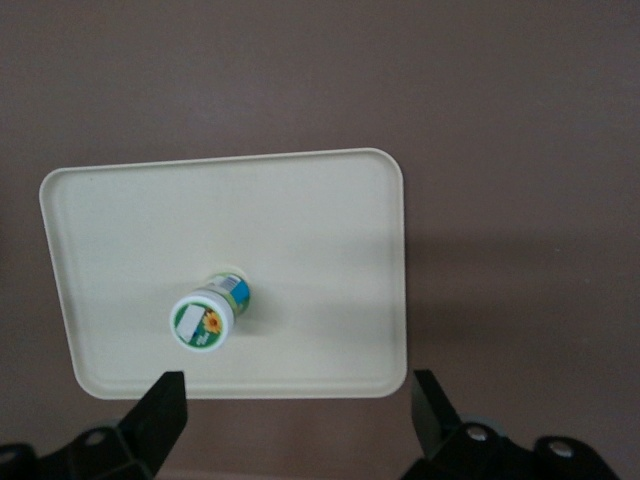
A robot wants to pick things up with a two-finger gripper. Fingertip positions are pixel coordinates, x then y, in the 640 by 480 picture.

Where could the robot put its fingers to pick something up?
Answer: [[181, 284], [240, 338]]

